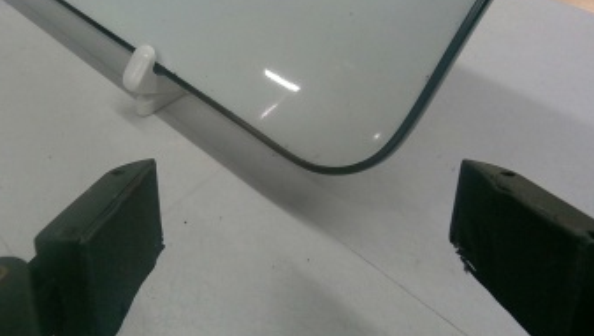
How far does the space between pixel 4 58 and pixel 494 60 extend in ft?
1.01

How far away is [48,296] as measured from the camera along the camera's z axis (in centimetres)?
6.0

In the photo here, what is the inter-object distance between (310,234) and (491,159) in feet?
0.35

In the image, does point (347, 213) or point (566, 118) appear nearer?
point (347, 213)

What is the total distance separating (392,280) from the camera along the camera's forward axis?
0.508 feet

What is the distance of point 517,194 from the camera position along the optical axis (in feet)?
0.26

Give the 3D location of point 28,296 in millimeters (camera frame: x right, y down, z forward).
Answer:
(-39, 19, 53)

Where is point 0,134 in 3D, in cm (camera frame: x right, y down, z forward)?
(-14.6, -1.6, 17.7)

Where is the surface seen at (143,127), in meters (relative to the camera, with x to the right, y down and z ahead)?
(-0.079, -0.021, 0.190)

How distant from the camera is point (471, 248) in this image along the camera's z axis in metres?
0.09

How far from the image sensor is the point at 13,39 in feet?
0.73

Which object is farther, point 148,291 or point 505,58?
point 505,58

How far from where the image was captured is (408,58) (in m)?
0.13

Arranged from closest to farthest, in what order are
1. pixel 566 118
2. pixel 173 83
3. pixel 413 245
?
1. pixel 413 245
2. pixel 173 83
3. pixel 566 118

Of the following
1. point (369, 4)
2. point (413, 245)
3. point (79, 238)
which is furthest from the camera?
point (413, 245)

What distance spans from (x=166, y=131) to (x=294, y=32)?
0.278ft

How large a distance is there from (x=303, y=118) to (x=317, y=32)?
0.109 ft

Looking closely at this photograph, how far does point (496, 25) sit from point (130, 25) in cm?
25.5

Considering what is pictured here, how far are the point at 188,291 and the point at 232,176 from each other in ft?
0.18

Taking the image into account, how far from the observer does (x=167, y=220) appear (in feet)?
0.52

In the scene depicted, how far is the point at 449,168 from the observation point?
0.20 meters

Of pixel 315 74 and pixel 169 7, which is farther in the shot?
pixel 169 7

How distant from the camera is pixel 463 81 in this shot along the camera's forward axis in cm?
24.2
